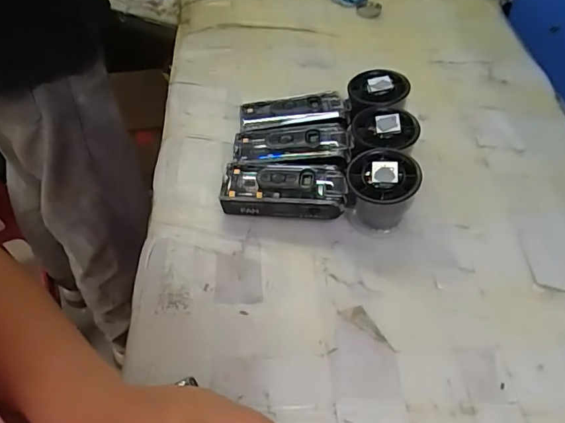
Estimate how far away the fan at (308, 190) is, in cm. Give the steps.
Endpoints: (220, 188), (419, 188)
True span ≈ 17.6 cm
Apparent span = 419 − 220 = 199 px
Focal length ≈ 470 px
Depth = focal length × true span ÷ apparent span = 470 × 17.6 ÷ 199 = 41.6 cm
